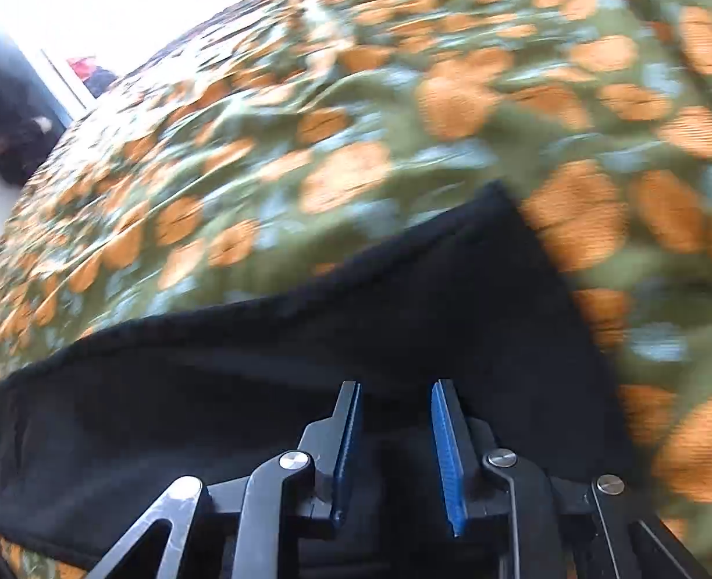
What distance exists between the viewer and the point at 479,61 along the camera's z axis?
0.633 feet

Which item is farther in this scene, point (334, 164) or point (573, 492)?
point (334, 164)

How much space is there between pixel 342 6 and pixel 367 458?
480mm

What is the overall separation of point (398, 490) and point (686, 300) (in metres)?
0.109

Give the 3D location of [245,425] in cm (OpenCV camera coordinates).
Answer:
(-4.4, 5.2, 12.9)

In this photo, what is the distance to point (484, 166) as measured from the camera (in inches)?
5.35

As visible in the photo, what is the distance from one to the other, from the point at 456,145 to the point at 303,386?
11.9cm

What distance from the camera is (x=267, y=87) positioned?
301 millimetres

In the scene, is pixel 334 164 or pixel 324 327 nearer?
pixel 324 327

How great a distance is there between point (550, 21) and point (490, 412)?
0.302 m

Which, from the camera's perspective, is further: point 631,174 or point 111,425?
point 111,425

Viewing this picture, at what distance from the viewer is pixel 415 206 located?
0.467 feet

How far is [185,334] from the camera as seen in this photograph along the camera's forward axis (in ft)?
0.510

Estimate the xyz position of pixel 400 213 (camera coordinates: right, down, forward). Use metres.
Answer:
(0.018, -0.031, 0.144)

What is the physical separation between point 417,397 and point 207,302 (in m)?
0.114

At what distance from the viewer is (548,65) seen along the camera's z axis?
17.0 centimetres

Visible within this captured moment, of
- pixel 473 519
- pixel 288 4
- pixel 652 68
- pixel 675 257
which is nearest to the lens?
pixel 473 519

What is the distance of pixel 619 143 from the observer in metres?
0.109

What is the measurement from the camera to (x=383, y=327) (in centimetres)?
12.1

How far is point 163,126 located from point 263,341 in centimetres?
42.5

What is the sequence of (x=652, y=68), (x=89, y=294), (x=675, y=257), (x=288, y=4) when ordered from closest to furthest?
(x=675, y=257), (x=652, y=68), (x=89, y=294), (x=288, y=4)

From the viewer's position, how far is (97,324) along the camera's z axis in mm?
209

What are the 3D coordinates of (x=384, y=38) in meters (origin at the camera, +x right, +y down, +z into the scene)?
(0.018, -0.216, 0.252)
